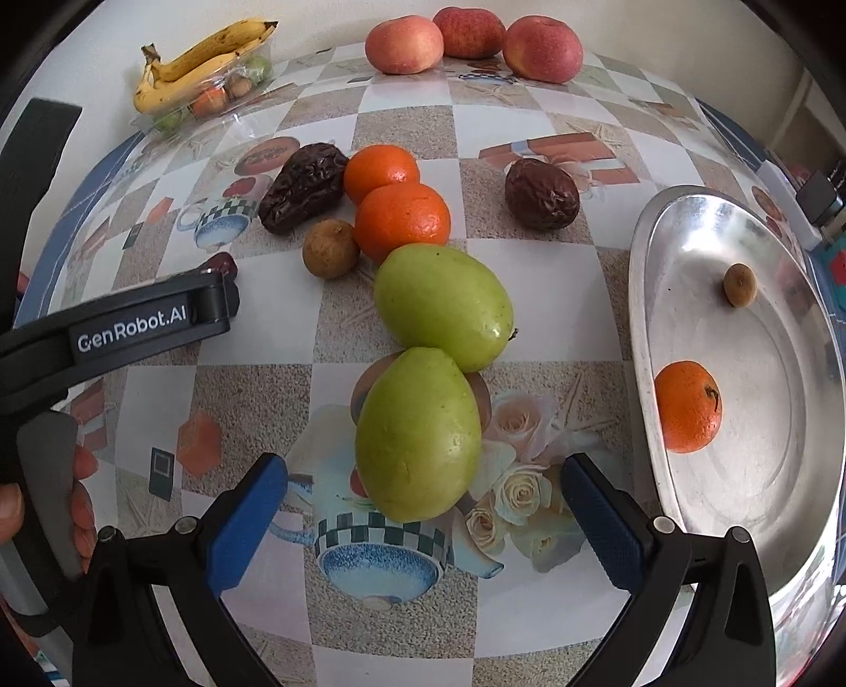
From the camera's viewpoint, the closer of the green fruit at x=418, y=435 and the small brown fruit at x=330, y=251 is the green fruit.
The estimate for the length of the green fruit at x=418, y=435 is five centimetres.
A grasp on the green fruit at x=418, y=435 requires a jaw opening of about four centimetres.
